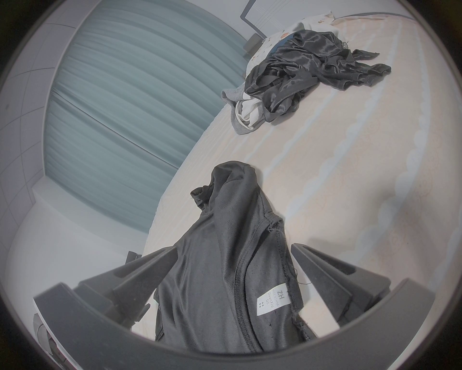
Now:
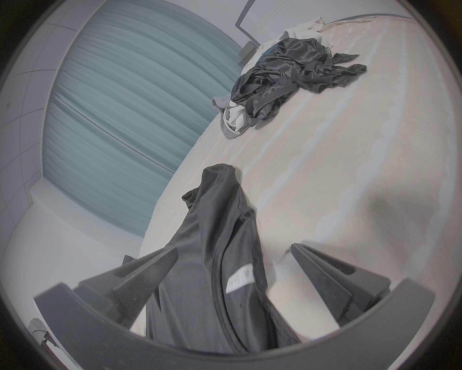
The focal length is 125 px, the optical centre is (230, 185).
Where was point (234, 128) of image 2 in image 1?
[247, 123]
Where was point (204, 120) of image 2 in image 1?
[209, 115]
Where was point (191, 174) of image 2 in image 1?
[198, 170]
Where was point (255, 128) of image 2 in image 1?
[271, 123]
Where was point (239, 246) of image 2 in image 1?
[266, 260]
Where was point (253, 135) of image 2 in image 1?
[270, 131]
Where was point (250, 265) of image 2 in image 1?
[283, 285]
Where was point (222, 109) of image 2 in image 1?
[234, 102]
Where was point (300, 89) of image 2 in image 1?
[321, 84]
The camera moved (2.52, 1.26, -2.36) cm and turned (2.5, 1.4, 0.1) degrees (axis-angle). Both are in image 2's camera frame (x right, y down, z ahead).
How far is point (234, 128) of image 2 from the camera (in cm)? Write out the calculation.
Match in image 1: (247, 123)
Lens distortion: small
Corrected for the turn = (247, 123) rotated by (-2.5, -1.4, -0.1) degrees = (243, 130)
Disparity in x = 243 - 234 = 9 px, too small to triangulate
Depth ≈ 33.2 cm
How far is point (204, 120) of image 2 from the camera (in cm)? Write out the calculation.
Match in image 1: (209, 115)
Lens distortion: too large to triangulate
Depth ≈ 131.8 cm
